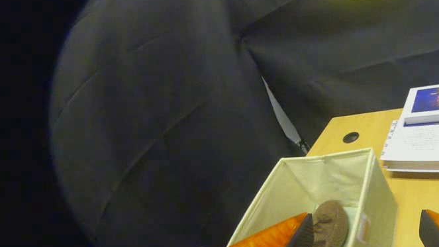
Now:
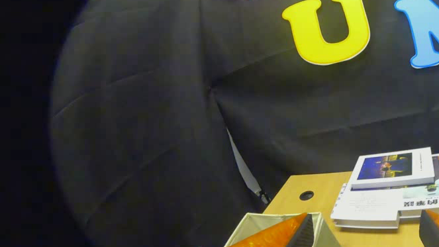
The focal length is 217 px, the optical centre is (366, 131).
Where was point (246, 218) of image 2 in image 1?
[280, 165]
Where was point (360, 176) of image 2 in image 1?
[414, 109]
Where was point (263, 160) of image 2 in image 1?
[301, 102]
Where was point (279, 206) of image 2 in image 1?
[320, 152]
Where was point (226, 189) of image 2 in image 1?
[261, 142]
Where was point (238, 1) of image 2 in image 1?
out of view
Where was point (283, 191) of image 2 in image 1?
[323, 135]
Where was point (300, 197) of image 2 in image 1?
[344, 140]
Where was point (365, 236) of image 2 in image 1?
[422, 183]
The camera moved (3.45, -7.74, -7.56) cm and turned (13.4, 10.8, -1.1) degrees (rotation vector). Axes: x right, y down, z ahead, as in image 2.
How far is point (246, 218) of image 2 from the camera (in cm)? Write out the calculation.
Same point in image 1: (280, 165)
Lens distortion: too large to triangulate
Depth by eye ≈ 38.0 cm
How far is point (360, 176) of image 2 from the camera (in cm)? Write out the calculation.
Same point in image 1: (414, 109)
Lens distortion: too large to triangulate
Depth by eye ≈ 58.8 cm
